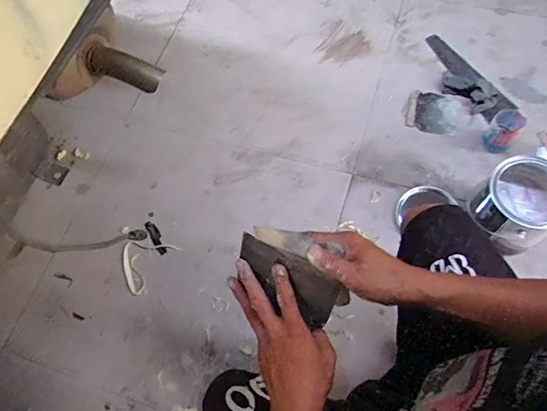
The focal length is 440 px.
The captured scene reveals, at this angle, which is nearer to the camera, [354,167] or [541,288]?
[541,288]

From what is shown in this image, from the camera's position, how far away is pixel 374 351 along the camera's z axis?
2.833ft

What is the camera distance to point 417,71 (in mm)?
1100

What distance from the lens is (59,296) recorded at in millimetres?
941

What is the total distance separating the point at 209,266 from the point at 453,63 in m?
0.779

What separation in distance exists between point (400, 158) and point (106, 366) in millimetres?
771

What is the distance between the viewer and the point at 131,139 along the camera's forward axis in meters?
1.120

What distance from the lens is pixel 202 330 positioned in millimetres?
893

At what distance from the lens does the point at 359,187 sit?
39.61 inches

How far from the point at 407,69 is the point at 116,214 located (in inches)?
31.49

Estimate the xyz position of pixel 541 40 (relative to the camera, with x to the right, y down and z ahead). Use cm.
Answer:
(66.6, -41.1, 110.3)

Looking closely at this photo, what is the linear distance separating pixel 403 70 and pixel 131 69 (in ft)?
2.190

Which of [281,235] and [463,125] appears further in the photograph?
[463,125]

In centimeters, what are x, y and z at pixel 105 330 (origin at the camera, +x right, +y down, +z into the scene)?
(-34.9, 25.8, 91.7)

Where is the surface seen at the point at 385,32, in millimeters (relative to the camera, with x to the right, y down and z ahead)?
(302, -468, 1199)

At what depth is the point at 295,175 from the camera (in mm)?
1031

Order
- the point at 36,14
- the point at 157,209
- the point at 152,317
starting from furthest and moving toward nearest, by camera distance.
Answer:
the point at 157,209 > the point at 152,317 > the point at 36,14

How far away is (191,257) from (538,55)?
967 mm

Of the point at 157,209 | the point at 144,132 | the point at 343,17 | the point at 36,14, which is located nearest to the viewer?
the point at 36,14

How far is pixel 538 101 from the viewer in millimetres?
1038

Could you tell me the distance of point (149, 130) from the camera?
112.5 cm

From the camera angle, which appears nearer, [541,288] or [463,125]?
[541,288]

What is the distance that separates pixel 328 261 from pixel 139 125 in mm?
835
